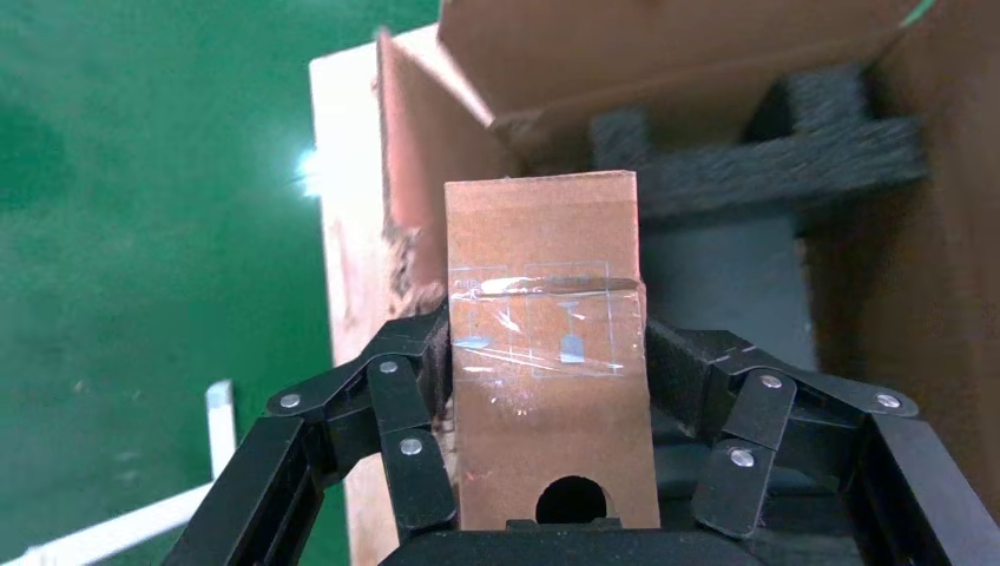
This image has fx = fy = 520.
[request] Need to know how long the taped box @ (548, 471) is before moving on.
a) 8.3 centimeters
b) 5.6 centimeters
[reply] a
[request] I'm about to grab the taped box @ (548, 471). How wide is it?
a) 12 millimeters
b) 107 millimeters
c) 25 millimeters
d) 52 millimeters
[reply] d
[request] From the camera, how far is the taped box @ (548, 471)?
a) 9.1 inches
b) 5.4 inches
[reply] b
